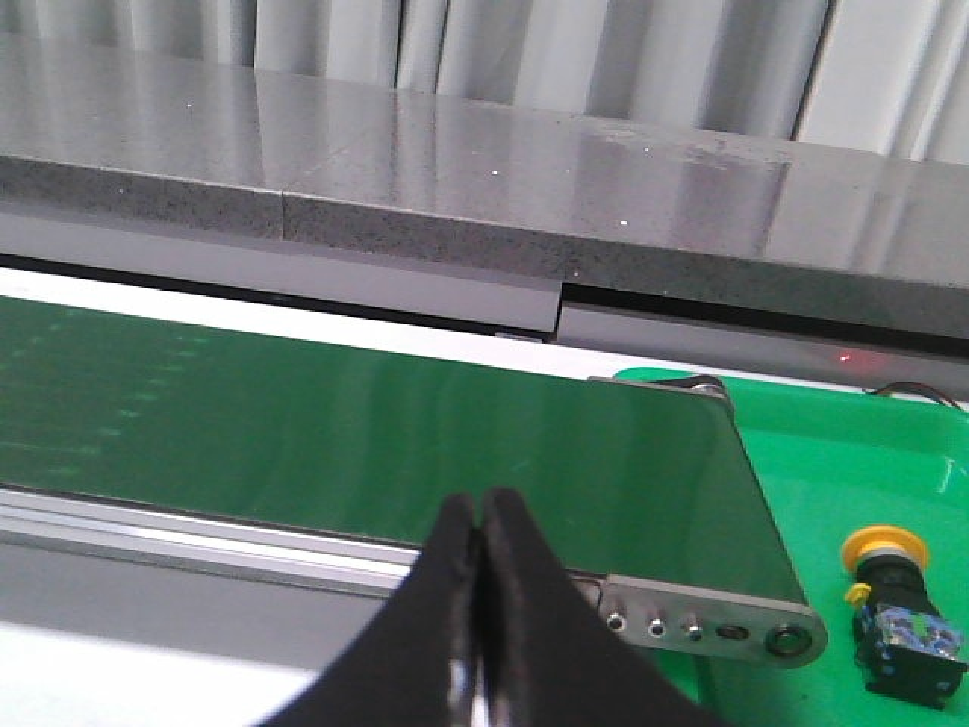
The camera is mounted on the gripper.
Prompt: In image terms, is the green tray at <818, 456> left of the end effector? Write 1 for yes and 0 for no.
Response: 0

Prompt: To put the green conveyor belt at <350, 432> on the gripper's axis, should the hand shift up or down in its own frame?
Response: down

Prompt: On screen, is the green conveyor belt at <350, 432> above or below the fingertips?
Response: above

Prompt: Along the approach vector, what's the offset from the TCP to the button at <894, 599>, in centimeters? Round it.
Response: approximately 18 centimeters

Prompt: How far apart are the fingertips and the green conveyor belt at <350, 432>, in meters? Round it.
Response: approximately 0.23 meters

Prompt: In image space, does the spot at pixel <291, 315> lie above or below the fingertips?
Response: above

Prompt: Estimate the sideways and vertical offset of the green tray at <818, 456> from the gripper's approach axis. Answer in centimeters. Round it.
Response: 22 centimeters to the right; 17 centimeters down

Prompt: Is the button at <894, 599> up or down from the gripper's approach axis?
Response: down

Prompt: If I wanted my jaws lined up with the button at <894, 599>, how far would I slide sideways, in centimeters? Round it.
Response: 18 centimeters to the right

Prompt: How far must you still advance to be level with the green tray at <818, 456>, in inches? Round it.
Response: approximately 13 inches

